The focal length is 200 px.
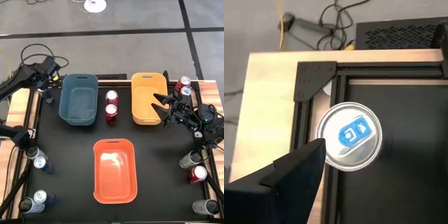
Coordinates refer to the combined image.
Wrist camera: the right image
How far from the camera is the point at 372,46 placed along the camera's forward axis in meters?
0.606

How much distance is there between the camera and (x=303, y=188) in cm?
8.1

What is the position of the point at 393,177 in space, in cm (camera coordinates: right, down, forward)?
(7.7, 8.7, 26.1)

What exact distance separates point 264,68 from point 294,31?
1176 mm

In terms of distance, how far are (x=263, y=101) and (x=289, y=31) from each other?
1.225 metres

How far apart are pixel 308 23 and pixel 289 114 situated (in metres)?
1.233

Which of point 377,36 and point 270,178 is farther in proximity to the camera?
point 377,36

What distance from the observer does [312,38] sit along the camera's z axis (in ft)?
4.461

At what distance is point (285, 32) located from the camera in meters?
1.437

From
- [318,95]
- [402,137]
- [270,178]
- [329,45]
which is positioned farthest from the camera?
[329,45]

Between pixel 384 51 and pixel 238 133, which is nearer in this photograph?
pixel 384 51

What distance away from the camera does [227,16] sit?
162.8 cm

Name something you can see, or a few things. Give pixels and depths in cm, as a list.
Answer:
- blue-tabbed can (349, 136): 15.6 cm

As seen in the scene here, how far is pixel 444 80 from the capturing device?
0.851 feet

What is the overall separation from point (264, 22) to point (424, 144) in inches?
61.12

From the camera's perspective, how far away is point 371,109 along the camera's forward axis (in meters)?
0.287

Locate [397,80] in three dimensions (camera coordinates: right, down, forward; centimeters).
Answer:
(8.9, -4.5, 28.2)

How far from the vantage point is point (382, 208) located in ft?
0.850
